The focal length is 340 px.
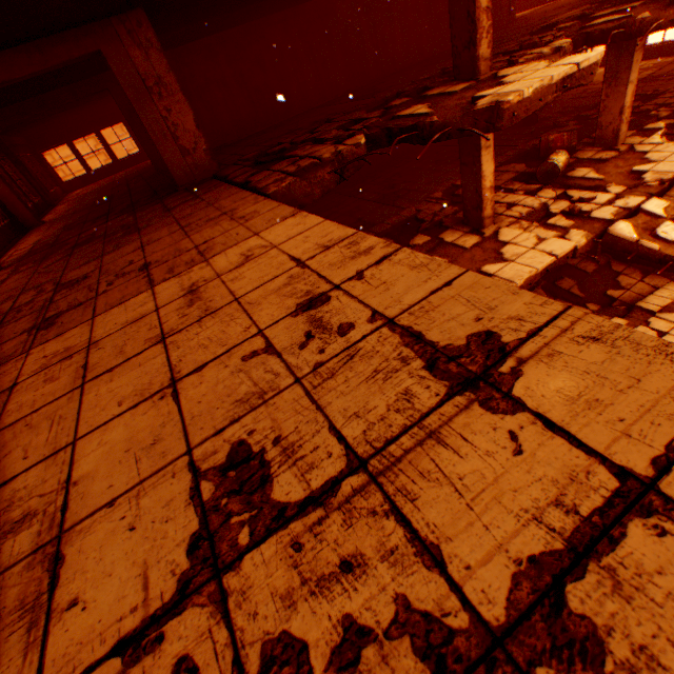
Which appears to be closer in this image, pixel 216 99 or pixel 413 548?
pixel 413 548

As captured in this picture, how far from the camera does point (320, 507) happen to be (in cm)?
111

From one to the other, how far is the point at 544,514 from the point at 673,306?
1195 centimetres

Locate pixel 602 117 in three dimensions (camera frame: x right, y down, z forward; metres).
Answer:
(7.13, -5.89, 9.04)

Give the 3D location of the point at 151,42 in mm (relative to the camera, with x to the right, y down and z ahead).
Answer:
(-3238, -5128, 5871)

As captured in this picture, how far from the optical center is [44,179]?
1555 cm

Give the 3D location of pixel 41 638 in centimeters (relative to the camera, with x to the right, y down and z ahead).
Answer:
(-93, 95, 106)

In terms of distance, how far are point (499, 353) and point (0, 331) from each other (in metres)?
4.76

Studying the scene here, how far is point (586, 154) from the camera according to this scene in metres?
9.42

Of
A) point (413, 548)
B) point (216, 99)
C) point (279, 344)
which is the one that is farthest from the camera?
point (216, 99)

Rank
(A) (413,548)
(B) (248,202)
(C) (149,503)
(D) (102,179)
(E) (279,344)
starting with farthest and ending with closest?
(D) (102,179) > (B) (248,202) > (E) (279,344) > (C) (149,503) > (A) (413,548)

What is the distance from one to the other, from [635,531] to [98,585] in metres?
1.61

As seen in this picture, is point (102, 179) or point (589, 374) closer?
point (589, 374)

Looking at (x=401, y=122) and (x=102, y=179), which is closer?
(x=401, y=122)

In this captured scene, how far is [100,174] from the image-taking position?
1775 cm

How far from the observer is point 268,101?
11.4m

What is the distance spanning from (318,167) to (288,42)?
30.5ft

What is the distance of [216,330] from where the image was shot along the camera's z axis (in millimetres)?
2195

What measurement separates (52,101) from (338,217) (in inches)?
331

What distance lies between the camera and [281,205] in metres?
3.93

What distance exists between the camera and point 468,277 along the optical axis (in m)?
1.80

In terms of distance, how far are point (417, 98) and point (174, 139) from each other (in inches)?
194

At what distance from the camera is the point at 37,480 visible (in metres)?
1.62
